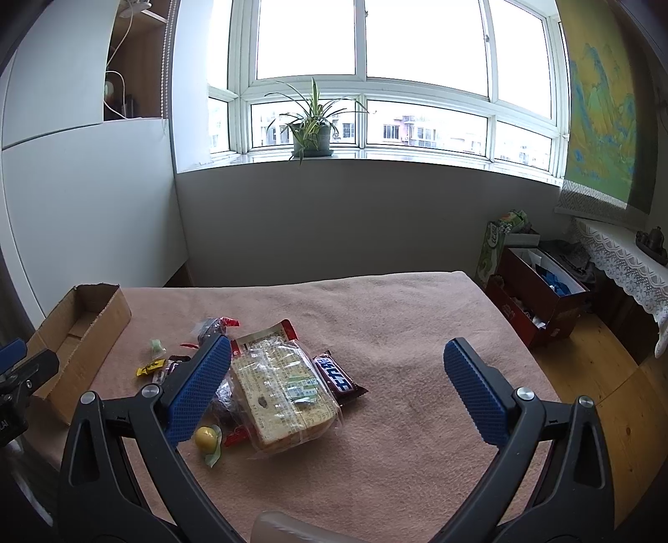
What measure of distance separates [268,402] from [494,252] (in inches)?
35.11

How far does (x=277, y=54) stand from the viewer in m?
1.12

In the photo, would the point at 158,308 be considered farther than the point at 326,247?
No

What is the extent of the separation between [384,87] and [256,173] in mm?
1037

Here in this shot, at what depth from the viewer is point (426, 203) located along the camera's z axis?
799mm

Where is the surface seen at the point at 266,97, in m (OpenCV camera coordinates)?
(-0.410, -0.979, 1.247)

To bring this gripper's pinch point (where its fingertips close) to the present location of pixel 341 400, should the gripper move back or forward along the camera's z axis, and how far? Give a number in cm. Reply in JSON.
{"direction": "forward", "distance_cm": 11.5}

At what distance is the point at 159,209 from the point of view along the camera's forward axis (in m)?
0.66

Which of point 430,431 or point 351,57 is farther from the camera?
point 351,57

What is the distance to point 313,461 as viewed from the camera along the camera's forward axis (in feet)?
0.62

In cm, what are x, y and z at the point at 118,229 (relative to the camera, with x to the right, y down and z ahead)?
(-55.8, -8.8, 47.9)

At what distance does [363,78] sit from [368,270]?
1148 millimetres

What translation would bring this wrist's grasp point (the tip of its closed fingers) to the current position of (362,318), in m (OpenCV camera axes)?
(0.038, 0.044, 0.245)

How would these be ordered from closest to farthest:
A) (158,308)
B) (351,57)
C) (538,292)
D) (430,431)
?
(430,431) < (158,308) < (538,292) < (351,57)

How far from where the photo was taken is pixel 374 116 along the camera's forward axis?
1.34 metres

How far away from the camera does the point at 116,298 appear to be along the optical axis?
31.1cm

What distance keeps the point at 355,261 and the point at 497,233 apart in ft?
1.72

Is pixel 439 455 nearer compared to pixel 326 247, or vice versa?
pixel 439 455

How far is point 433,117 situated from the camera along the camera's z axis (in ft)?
4.39

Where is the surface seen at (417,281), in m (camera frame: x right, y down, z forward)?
(0.151, 0.033, 0.457)

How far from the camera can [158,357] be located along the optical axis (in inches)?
11.28

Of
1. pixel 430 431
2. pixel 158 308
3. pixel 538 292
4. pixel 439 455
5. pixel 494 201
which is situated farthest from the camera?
pixel 494 201

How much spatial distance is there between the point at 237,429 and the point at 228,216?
723mm

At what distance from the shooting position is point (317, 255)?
0.87 m

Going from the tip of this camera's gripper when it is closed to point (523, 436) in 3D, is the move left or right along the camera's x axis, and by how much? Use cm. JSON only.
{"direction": "right", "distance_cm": 5.0}

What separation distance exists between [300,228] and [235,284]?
33.9 centimetres

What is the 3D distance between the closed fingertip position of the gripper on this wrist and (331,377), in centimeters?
15.7
